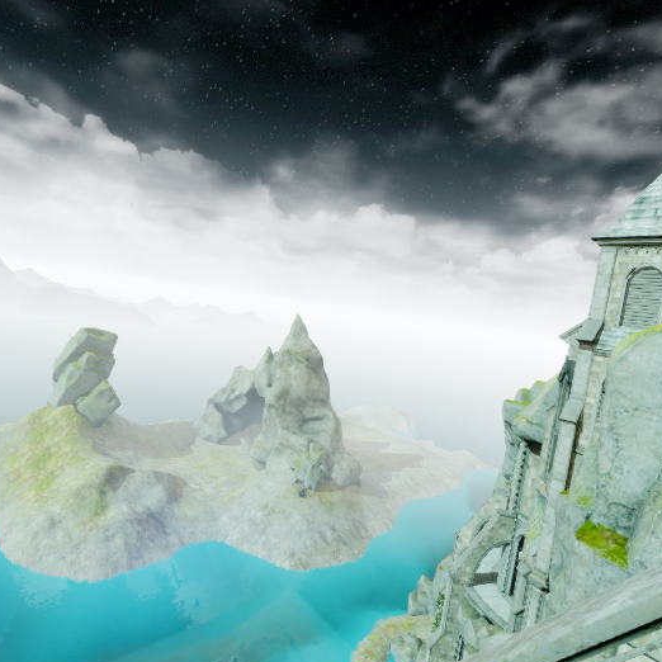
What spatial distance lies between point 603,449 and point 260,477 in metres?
69.6

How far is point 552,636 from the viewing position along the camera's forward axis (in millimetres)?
3759

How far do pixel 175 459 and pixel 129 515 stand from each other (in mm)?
24446

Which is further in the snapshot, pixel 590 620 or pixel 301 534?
pixel 301 534

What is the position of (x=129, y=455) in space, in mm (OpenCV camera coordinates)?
(-36752, 22796, 71553)

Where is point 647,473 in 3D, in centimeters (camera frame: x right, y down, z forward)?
(561, 256, 753)

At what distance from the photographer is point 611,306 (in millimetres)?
24850

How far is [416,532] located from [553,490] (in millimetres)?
54896

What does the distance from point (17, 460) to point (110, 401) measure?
1632 cm

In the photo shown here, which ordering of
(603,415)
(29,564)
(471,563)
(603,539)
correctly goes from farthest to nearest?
(29,564) > (471,563) > (603,415) > (603,539)

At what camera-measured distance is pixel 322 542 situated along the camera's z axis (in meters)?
59.5

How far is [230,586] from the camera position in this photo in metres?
53.2

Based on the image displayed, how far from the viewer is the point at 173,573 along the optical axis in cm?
5136

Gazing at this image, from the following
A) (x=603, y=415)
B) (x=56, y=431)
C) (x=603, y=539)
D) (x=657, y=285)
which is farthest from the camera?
(x=56, y=431)

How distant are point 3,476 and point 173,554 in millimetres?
30835

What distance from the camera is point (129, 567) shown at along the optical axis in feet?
163

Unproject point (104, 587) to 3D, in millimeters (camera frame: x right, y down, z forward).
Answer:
(-27229, 30785, 46786)

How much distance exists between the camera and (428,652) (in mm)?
34688

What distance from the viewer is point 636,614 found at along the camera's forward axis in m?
3.34

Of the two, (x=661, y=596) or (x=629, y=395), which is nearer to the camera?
(x=661, y=596)

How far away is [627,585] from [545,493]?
85.2 ft

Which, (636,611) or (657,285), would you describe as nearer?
(636,611)

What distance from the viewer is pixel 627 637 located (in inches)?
134
